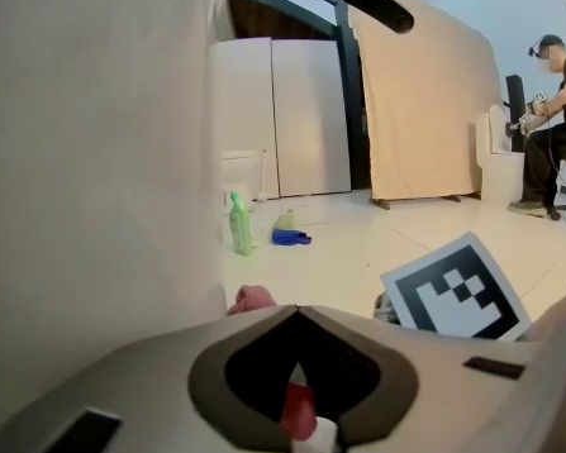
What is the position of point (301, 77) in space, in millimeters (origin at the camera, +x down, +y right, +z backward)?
(-1457, 179, -1560)

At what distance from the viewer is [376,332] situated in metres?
0.071

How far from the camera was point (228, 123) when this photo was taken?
5.380 feet

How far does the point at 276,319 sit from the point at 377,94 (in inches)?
60.09

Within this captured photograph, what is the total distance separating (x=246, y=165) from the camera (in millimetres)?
1276

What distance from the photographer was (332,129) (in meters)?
1.699

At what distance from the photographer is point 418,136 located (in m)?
1.144

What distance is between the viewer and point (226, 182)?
1233 millimetres

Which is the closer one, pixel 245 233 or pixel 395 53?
pixel 245 233

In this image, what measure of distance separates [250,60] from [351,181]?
161.5 centimetres

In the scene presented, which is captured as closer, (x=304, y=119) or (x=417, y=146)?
(x=417, y=146)

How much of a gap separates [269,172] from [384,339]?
1.804 m

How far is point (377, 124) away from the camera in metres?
1.124

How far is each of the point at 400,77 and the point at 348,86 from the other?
633 millimetres

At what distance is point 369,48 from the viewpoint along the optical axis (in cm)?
97.9

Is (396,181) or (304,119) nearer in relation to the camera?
(396,181)

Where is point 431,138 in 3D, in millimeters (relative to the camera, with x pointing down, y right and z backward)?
(-666, 1135, -1148)
